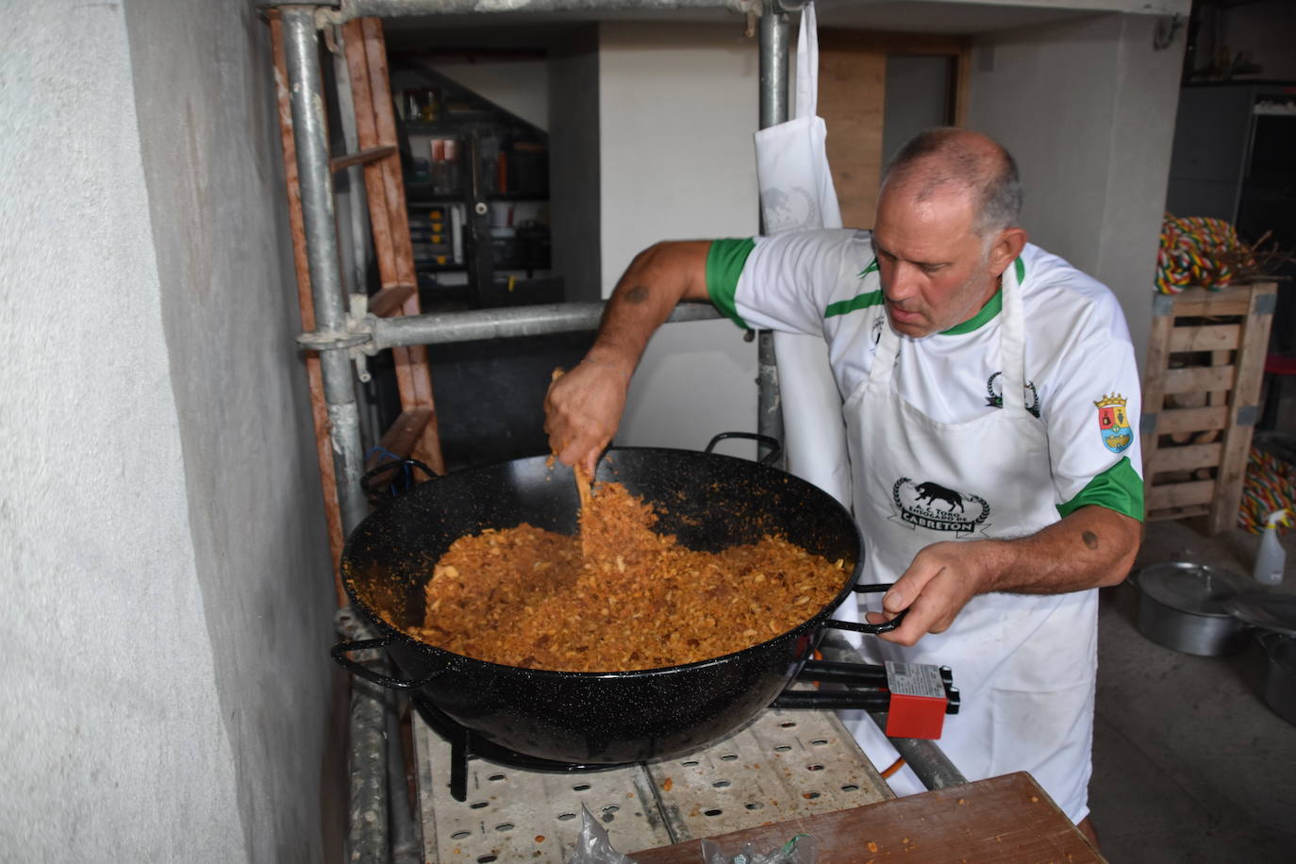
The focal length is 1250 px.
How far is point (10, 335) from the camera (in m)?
1.261
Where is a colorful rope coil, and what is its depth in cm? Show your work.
Location: (1198, 254)
Edge pixels: (1156, 259), (1247, 247)
Size in pixels = sqrt((1247 - 1156)^2 + (259 - 247)^2) = 92 px
Actual size ≈ 31.0 cm
Depth = focal length * actual size / size in pixels = 1250 * 31.0 / 92 = 421.2 cm
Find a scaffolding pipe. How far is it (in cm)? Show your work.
Location: (322, 256)
Edge pixels: (294, 7), (353, 527)
Size in pixels = sqrt((353 - 294)^2 + (527 - 7)^2) = 523 px
Actual size ≈ 83.2 cm
Depth = focal length * actual size / size in pixels = 1250 * 83.2 / 523 = 198.9 cm
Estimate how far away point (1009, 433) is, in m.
2.196
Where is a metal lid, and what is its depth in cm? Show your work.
Location: (1190, 587)
Edge pixels: (1134, 578), (1240, 592)
Size in pixels = sqrt((1240 - 1134)^2 + (592 - 578)^2) = 107 px
Actual size ≈ 33.4 cm
Depth = focal length * actual size / size in pixels = 1250 * 33.4 / 107 = 390.2 cm
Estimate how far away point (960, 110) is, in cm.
473.3
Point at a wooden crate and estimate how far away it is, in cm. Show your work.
Location: (1203, 399)
Edge pixels: (1185, 516), (1219, 290)
Size in pixels = sqrt((1219 - 1185)^2 + (516 - 290)^2) = 229 px
Actual size ≈ 80.5 cm
Depth = focal length * actual size / size in pixels = 1250 * 80.5 / 229 = 439.4 cm
